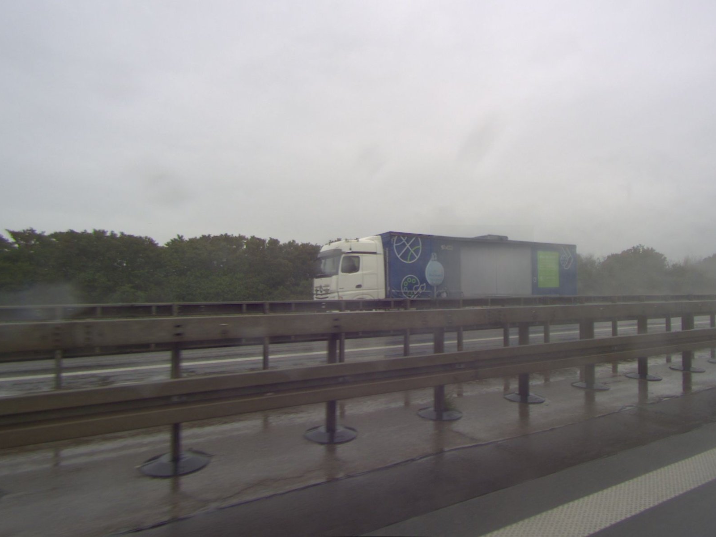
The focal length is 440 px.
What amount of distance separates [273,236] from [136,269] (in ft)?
28.0

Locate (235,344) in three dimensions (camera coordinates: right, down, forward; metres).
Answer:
(-0.98, 0.58, 3.57)

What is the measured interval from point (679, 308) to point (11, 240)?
30591mm

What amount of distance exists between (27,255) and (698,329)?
2922 cm

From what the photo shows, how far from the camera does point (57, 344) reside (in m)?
3.11

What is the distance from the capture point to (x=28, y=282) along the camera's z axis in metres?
23.0

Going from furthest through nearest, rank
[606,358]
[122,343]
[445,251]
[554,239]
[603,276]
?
1. [603,276]
2. [554,239]
3. [445,251]
4. [606,358]
5. [122,343]

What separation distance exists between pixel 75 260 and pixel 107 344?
24.1 metres

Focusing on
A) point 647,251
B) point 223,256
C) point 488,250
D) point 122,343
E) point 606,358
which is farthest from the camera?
point 647,251

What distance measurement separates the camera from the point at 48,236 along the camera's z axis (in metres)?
23.7

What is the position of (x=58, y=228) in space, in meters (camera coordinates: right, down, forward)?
(-16.26, -2.07, 24.87)

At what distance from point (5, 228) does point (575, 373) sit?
91.4ft

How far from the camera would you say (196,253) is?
26.5 metres

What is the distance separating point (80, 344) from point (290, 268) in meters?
26.5

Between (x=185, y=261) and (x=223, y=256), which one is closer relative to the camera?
(x=185, y=261)

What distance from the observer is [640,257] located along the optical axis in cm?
5069

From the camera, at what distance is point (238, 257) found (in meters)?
28.3

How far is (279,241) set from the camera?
3002 cm

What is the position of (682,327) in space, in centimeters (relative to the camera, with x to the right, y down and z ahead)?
(498, 87, 650)

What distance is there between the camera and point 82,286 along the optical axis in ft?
77.3

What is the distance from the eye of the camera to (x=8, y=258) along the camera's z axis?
2325 cm

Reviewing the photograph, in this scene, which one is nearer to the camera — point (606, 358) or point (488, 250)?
point (606, 358)

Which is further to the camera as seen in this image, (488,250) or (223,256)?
(223,256)
